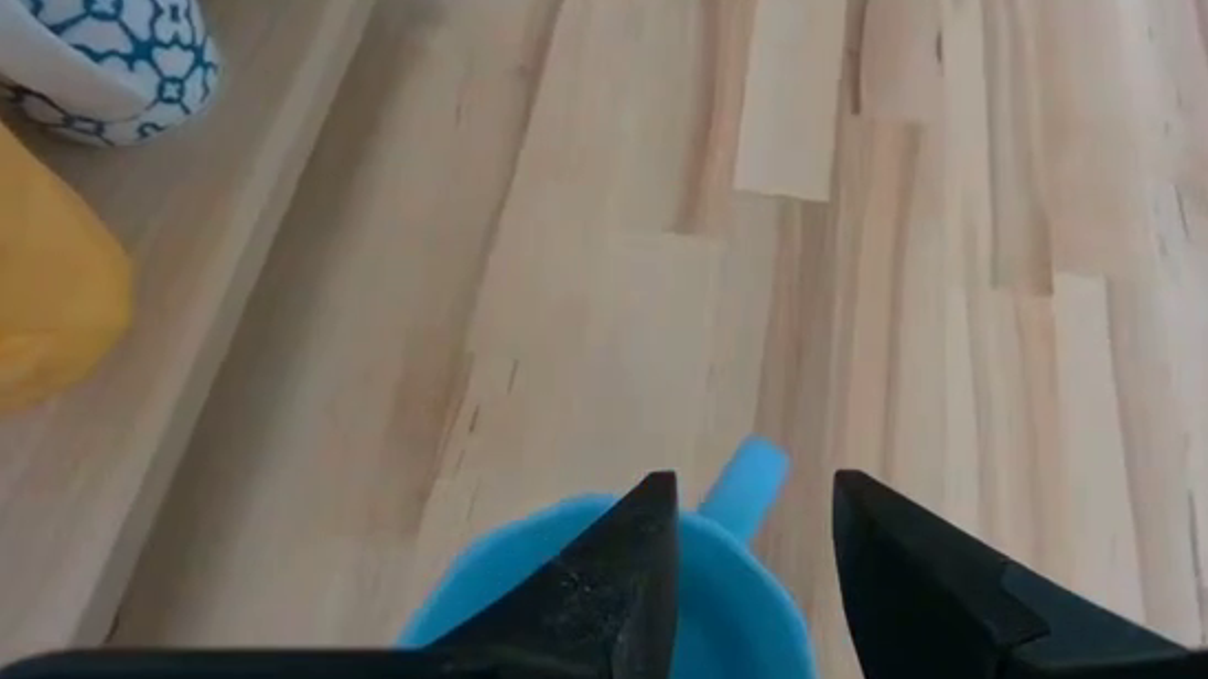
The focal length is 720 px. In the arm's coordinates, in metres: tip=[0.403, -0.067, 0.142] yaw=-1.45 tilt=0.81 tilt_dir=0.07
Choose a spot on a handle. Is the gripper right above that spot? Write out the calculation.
Handle: pixel (42, 62)
Going straight down, the gripper lands at: (703, 618)
Gap right in the image ≈ -0.198 m
Gap up in the image ≈ 0.138 m
Image right, in the arm's axes = (cos(yaw), sin(yaw)) = (cos(-1.45), sin(-1.45)) = (0.121, -0.993)
Image up, in the arm's axes = (-sin(yaw), cos(yaw)) = (0.993, 0.121)
Move = gap right * image right + gap up * image up = -0.198 * (0.121, -0.993) + 0.138 * (0.993, 0.121) = (0.113, 0.213) m
Target = tip + move = (0.403, -0.067) + (0.113, 0.213) = (0.516, 0.146) m
Length of the move = sqrt(0.113^2 + 0.213^2) = 0.241 m
Lined up (within 0.02 m)? 0.241 >= 0.02, so no
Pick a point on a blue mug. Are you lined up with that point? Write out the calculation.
Blue mug: pixel (106, 49)
Going straight down, the gripper lands at: (703, 618)
Gap right in the image ≈ -0.186 m
Gap up in the image ≈ 0.149 m
Image right, in the arm's axes = (cos(yaw), sin(yaw)) = (cos(-1.45), sin(-1.45)) = (0.121, -0.993)
Image up, in the arm's axes = (-sin(yaw), cos(yaw)) = (0.993, 0.121)
Move = gap right * image right + gap up * image up = -0.186 * (0.121, -0.993) + 0.149 * (0.993, 0.121) = (0.125, 0.203) m
Target = tip + move = (0.403, -0.067) + (0.125, 0.203) = (0.528, 0.136) m
Length of the move = sqrt(0.125^2 + 0.203^2) = 0.238 m
Lined up (within 0.02 m)? 0.238 >= 0.02, so no
